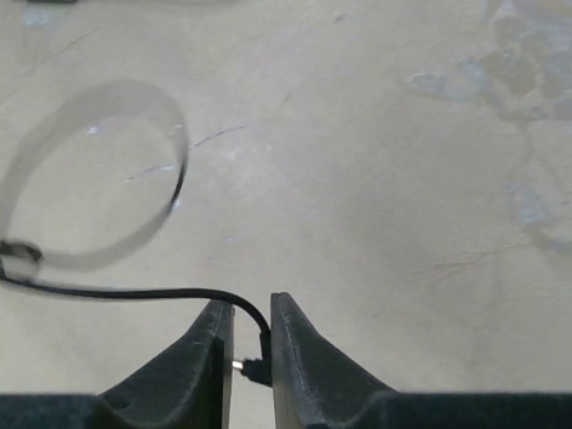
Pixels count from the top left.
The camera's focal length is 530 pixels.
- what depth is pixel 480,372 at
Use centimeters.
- That's 26.0 centimeters.
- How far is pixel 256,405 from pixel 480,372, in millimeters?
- They're about 115 millimeters apart.
